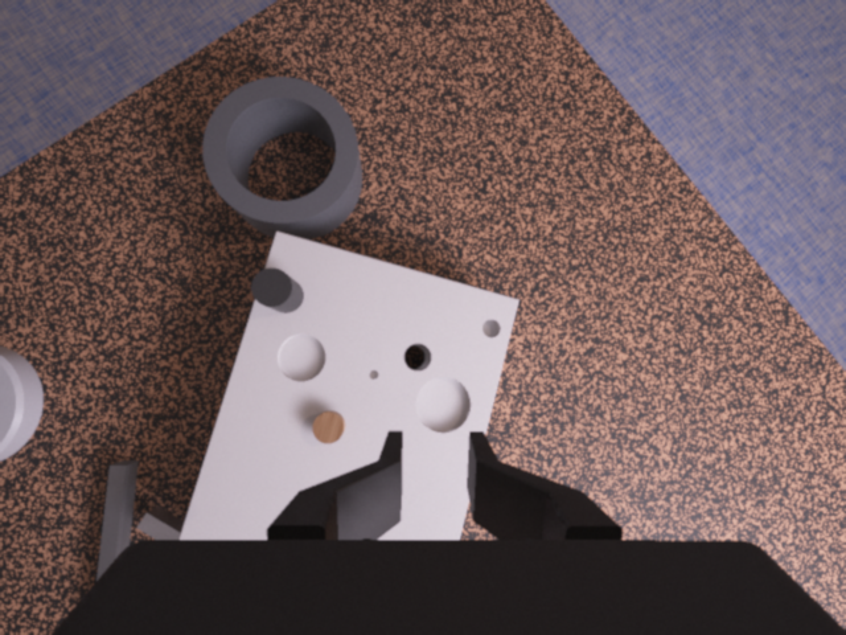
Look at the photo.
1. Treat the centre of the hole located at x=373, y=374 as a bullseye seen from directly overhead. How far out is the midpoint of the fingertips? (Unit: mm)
34 millimeters.
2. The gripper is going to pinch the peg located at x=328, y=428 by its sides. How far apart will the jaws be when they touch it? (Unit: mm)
20 millimeters.
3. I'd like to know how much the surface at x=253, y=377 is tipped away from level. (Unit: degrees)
0 degrees.
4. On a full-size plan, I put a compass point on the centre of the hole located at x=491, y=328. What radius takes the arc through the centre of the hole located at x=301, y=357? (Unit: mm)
129 millimeters.
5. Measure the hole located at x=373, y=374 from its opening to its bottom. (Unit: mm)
4 millimeters.
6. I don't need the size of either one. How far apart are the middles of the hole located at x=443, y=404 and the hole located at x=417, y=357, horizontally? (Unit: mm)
36 millimeters.
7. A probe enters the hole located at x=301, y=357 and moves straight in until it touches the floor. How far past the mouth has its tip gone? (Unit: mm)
5 millimeters.
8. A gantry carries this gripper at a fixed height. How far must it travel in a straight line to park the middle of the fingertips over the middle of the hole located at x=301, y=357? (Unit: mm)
81 millimeters.
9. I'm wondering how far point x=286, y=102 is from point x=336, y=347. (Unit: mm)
182 millimeters.
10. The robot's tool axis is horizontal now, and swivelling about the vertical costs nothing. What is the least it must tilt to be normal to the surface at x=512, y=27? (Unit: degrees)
90 degrees.
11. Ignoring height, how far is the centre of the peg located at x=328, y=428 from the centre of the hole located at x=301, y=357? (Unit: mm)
48 millimeters.
